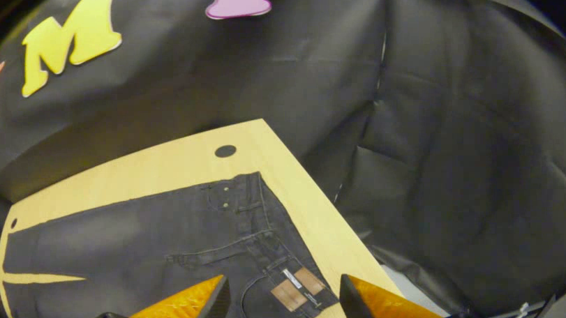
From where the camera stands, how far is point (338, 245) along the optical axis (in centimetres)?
30.6

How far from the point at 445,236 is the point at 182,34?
117.4cm

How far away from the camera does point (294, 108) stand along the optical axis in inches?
27.43

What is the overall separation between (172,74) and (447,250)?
120.3 centimetres

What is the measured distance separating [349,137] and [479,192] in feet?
1.838

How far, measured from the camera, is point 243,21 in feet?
1.544

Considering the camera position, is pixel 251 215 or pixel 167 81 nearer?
pixel 251 215

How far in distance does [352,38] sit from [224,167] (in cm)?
58.9

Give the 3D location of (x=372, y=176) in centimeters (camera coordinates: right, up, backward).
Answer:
(38.6, -7.6, -91.0)

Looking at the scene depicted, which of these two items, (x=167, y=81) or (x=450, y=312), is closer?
(x=167, y=81)

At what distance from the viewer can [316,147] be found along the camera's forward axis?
83.3 cm

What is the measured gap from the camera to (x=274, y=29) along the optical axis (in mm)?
517

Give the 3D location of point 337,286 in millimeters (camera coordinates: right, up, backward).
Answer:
(73, -188, -243)

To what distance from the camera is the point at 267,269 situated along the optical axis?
0.854 ft

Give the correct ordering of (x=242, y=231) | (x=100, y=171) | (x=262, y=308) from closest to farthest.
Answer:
(x=262, y=308) < (x=242, y=231) < (x=100, y=171)

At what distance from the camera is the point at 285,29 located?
0.526 meters

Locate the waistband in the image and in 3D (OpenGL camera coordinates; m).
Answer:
[280,250], at (-0.004, -0.145, -0.289)

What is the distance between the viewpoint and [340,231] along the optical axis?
1.083 feet
